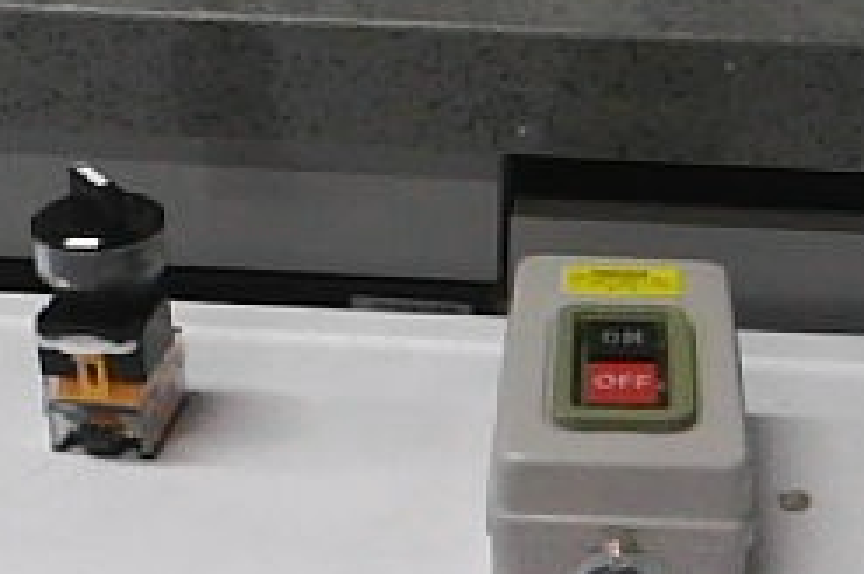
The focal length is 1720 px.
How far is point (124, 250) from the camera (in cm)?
44.1
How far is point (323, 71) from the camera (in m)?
0.498
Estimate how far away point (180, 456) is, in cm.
46.9
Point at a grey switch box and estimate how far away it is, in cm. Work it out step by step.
Position in the image: (627, 432)
Opposite edges: (492, 441), (755, 451)
Size in the image = sqrt((755 - 492)^2 + (451 - 441)^2) = 263 px
Actual size ≈ 5.8 cm
Depth = focal length * actual size / size in the image = 1720 * 5.8 / 263 = 37.9 cm
